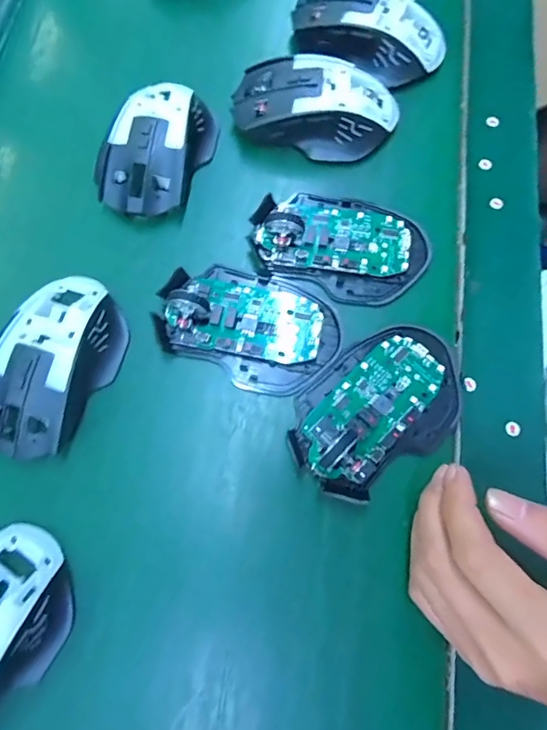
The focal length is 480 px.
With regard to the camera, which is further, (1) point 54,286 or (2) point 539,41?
(2) point 539,41

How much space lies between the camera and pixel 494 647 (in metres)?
0.219

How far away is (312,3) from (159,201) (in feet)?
0.654

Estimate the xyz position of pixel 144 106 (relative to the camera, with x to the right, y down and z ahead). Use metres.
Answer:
(-0.091, -0.182, 0.316)

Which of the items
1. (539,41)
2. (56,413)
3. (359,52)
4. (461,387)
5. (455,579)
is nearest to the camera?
(455,579)

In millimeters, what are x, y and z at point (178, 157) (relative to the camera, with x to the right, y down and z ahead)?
(-64, -140, 308)

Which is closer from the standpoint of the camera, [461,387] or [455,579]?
[455,579]

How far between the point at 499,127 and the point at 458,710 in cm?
36.9

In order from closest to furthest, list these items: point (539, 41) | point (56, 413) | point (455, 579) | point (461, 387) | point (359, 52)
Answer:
1. point (455, 579)
2. point (56, 413)
3. point (461, 387)
4. point (359, 52)
5. point (539, 41)

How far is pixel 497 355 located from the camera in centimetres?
31.0

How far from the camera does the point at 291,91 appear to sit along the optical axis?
12.32 inches

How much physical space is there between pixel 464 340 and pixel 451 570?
5.66 inches

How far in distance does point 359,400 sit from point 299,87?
0.212 metres

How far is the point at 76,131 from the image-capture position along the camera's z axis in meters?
0.443

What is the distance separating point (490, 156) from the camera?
0.343m

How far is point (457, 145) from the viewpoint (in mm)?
355

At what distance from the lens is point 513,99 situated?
35.6 cm

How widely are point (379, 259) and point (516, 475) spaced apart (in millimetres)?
152

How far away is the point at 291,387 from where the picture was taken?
0.301 m

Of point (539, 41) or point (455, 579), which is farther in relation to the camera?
point (539, 41)

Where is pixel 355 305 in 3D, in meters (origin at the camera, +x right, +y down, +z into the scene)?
(0.053, -0.040, 0.313)

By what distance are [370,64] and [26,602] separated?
411 millimetres

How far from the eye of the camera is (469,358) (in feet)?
1.016
